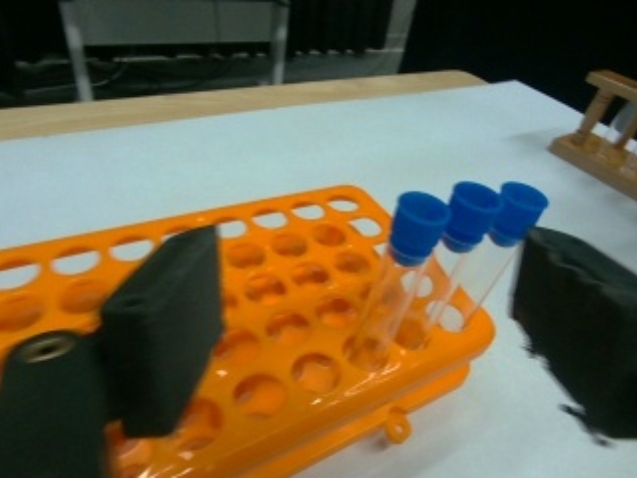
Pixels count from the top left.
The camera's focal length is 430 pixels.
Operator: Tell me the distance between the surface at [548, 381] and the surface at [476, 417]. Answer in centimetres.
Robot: 5.3 cm
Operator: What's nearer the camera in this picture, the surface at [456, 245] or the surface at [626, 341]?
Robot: the surface at [626, 341]
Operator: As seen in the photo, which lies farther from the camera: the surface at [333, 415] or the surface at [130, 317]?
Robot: the surface at [333, 415]
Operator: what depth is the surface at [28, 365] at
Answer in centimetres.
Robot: 6.1 cm
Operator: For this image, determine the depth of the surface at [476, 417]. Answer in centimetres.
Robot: 20.8 cm
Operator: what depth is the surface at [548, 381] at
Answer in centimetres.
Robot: 23.0 cm
